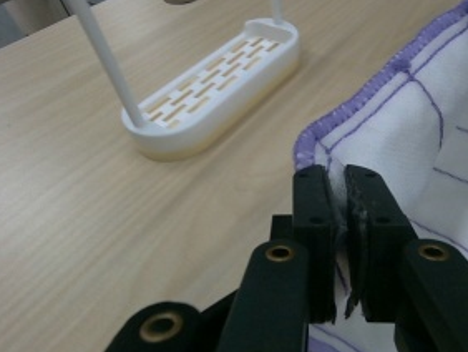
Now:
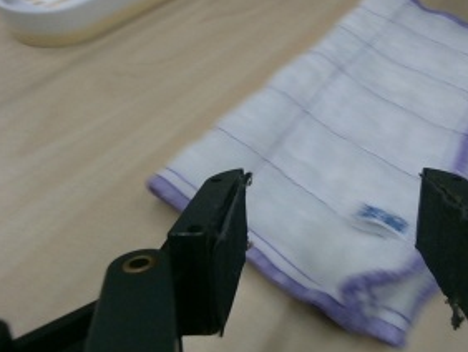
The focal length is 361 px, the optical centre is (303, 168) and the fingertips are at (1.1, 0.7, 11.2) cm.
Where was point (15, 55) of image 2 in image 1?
[144, 173]
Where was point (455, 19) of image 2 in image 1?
out of view
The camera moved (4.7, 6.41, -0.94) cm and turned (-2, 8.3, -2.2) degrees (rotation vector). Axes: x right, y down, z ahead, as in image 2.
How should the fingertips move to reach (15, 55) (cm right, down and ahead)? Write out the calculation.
In image 1: (144, 173)
Lens distortion: small
Without the rotation = (144, 173) rotated by (2, -8.3, 2.2) degrees = (77, 153)
Shift in y = 153 − 55 = 98 px
Pixels from centre = 153 − 168 = -15 px
Depth = (focal length × move down − pixels from centre × move ahead) ÷ shift = (361 × 6.41 − (-15) × (-0.94)) ÷ 98 = (2314.01 − 14.1) ÷ 98 = 2299.91 ÷ 98 = 23.5 cm
Right of the camera ≈ -19.0 cm
Down from the camera ≈ -7.4 cm
From the fingertips = (right, down, depth) − fingertips = (-19.0, -7.4, 23.5) − (1.1, 0.7, 11.2) = (-20.1, -8.1, 12.3) cm
Between the fingers? no
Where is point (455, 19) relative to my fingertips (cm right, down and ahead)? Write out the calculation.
In image 1: out of view, so can't triangulate
Estimated depth ≈ 30.6 cm
Right of the camera ≈ 13.0 cm
Down from the camera ≈ -12.8 cm
From the fingertips = (right, down, depth) − fingertips = (13.0, -12.8, 30.6) − (1.1, 0.7, 11.2) = (11.9, -13.5, 19.4) cm
Between the fingers? no
